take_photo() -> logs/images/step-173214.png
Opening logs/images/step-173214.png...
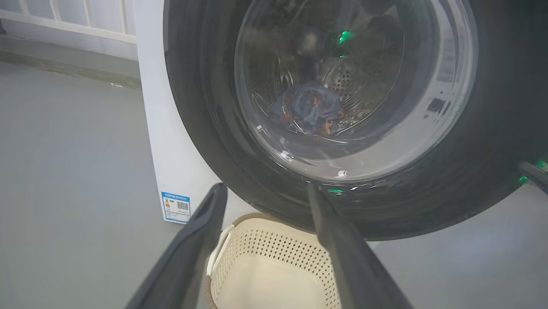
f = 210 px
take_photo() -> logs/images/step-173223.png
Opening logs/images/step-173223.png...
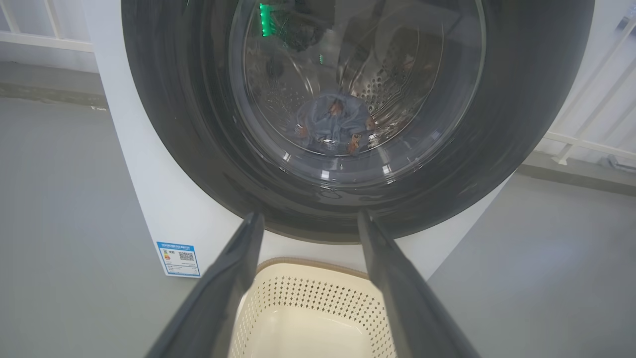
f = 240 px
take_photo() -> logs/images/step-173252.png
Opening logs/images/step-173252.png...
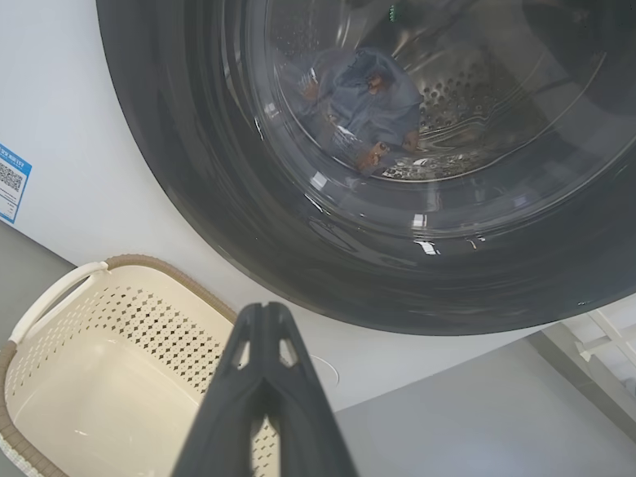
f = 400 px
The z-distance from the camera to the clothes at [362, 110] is 39.5 centimetres.
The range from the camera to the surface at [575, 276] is 34.4 centimetres.
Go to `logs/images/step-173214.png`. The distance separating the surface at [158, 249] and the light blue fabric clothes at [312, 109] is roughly 49.2 centimetres.
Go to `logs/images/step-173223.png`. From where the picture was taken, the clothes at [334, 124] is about 40.7 centimetres away.
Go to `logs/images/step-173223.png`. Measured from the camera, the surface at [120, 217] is 60.9 centimetres away.
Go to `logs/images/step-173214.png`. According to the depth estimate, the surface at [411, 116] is 37.0 centimetres from the camera.
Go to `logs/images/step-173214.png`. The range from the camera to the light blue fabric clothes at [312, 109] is 44.0 centimetres.
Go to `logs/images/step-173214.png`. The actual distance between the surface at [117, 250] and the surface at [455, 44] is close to 77.3 centimetres.
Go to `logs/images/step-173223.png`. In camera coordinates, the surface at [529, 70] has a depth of 25.3 centimetres.
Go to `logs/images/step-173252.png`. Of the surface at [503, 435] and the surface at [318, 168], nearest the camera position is the surface at [318, 168].
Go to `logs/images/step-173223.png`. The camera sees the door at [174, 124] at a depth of 27.4 centimetres.
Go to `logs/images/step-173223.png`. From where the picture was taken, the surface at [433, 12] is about 27.6 centimetres away.
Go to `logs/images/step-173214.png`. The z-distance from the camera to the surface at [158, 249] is 49.9 centimetres.
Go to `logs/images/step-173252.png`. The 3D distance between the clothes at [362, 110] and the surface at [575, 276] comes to 23.6 centimetres.
